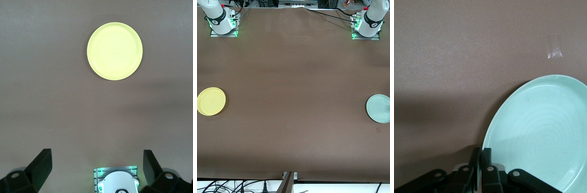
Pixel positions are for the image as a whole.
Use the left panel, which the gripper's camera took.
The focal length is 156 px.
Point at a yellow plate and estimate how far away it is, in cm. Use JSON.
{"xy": [115, 50], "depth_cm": 52.3}
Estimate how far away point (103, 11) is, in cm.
48.7
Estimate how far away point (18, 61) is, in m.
0.513
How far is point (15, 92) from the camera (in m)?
0.542
